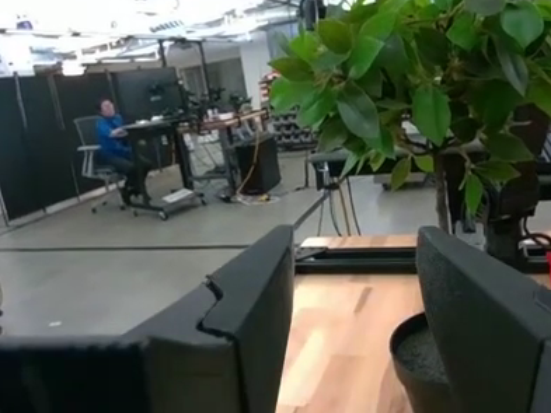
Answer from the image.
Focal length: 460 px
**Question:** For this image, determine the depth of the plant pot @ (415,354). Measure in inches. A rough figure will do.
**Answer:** 18 inches.

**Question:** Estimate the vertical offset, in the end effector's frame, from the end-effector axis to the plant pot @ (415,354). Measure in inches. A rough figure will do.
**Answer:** You need 11 inches down.

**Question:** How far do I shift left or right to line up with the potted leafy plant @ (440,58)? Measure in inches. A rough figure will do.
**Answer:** Maybe 3 inches to the right.

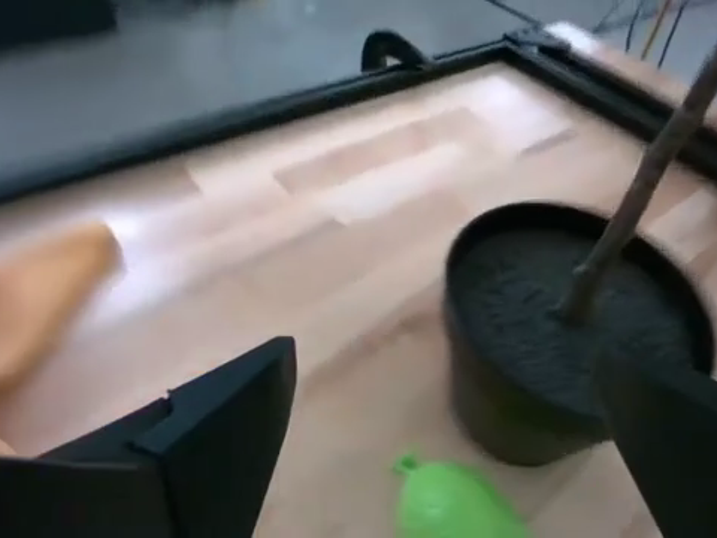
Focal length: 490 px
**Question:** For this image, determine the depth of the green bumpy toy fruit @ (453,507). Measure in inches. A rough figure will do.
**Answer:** 10 inches.

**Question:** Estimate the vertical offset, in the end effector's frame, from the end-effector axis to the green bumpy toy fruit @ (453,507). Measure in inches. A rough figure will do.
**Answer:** You need 6 inches down.

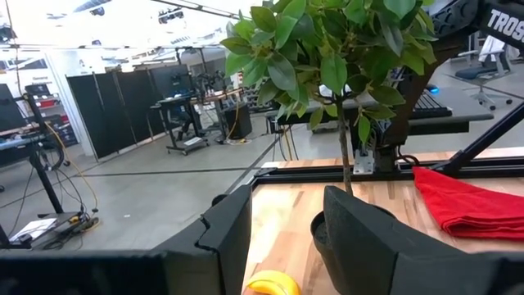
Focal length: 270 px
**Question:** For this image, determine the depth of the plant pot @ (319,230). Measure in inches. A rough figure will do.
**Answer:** 17 inches.

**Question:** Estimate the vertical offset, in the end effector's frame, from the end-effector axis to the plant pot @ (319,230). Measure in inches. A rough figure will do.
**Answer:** You need 9 inches down.

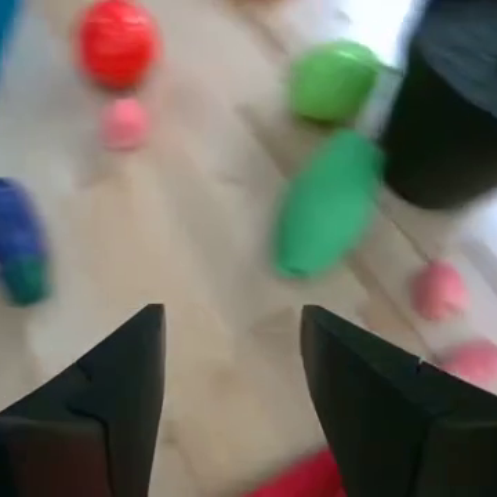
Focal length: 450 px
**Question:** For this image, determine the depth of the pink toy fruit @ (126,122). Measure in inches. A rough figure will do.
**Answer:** 11 inches.

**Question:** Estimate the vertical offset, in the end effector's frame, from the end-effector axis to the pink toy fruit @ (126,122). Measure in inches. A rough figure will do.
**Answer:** You need 1 inch up.

